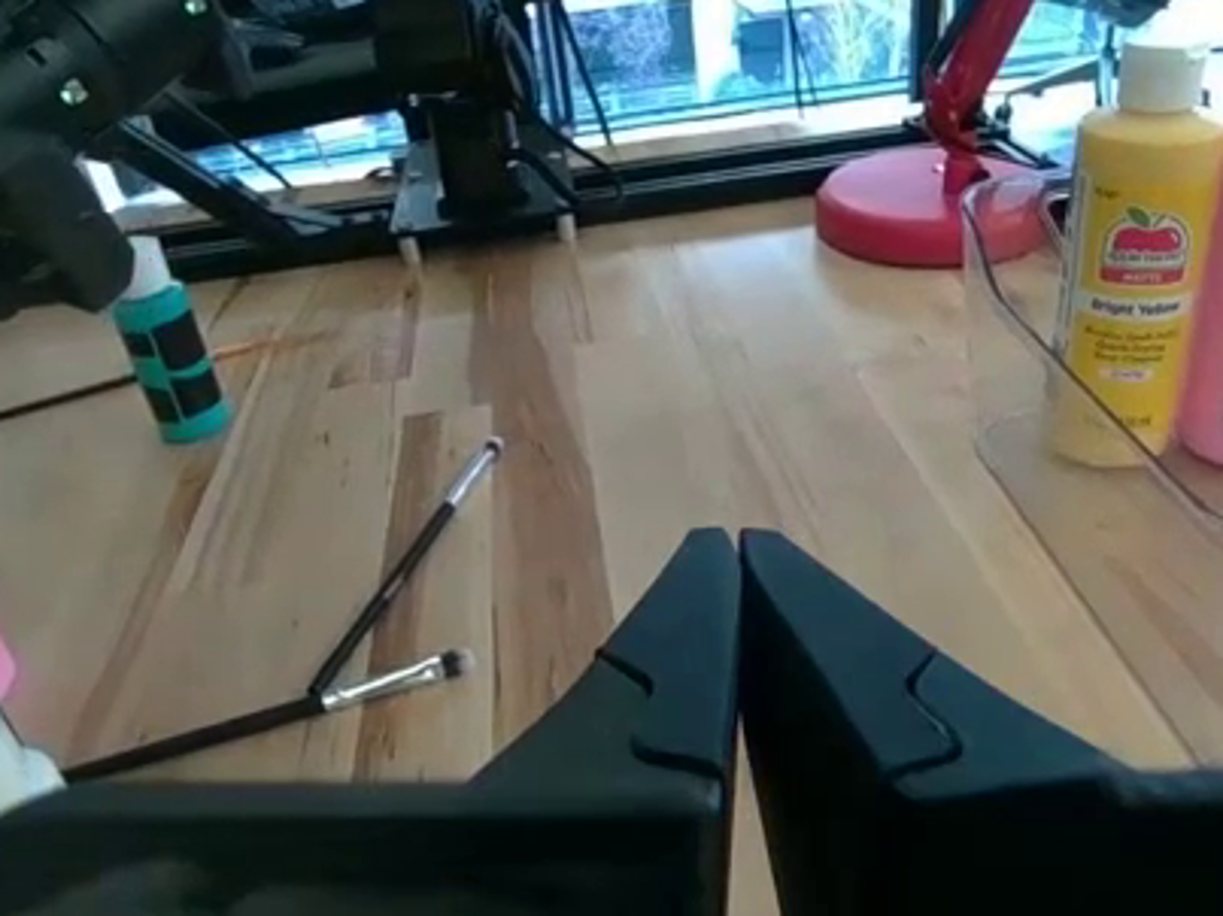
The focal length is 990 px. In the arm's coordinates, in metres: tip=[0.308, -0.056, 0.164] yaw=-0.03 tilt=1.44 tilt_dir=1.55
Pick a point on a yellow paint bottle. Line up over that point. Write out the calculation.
Yellow paint bottle: at (1139, 247)
Spot straight below the gripper: below the picture
Error right in the picture ≈ 0.156 m
Error up in the picture ≈ 0.246 m
Picture right, in the arm's axes = (cos(yaw), sin(yaw)) = (cos(-0.03), sin(-0.03)) = (1.000, -0.030)
Picture up, in the arm's axes = (-sin(yaw), cos(yaw)) = (0.030, 1.000)
Move = error right * picture right + error up * picture up = 0.156 * (1.000, -0.030) + 0.246 * (0.030, 1.000) = (0.163, 0.241) m
New position = tip + move = (0.308, -0.056) + (0.163, 0.241) = (0.471, 0.185) m
Length of the move = sqrt(0.163^2 + 0.241^2) = 0.291 m
Already lined up (within 0.02 m)? 0.291 >= 0.02, so no
